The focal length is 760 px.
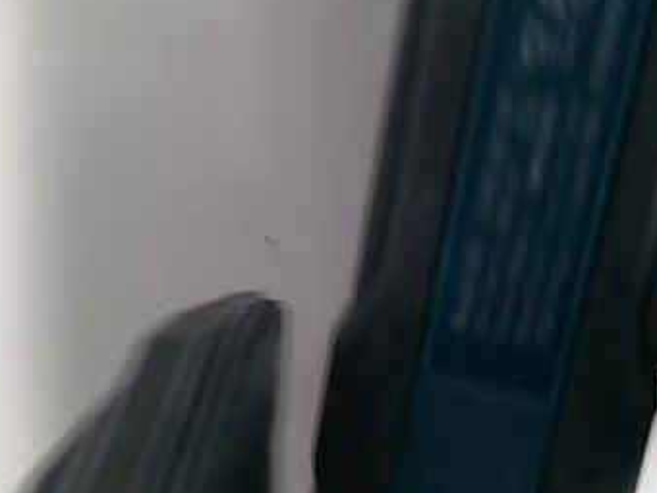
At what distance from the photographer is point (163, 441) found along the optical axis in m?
0.064

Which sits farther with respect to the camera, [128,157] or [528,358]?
[128,157]

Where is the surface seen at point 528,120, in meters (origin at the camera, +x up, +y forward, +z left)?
(0.011, 0.065, -0.017)

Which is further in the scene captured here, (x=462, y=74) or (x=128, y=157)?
(x=128, y=157)

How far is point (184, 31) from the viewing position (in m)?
0.100

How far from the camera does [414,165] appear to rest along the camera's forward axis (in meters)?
0.071

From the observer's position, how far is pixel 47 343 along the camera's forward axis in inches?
4.63

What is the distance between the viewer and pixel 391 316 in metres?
0.074

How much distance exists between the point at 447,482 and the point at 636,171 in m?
0.035

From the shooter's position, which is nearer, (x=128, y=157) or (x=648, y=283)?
(x=648, y=283)

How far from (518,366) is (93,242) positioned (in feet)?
0.220

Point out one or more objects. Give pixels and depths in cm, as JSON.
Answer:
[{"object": "screwdriver barrel", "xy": [540, 190], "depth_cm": 6.6}]

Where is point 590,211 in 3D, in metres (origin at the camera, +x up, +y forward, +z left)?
(0.003, 0.066, -0.023)

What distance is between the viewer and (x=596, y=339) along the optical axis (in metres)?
0.069

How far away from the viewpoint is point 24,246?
115 mm

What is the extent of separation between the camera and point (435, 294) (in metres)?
0.070
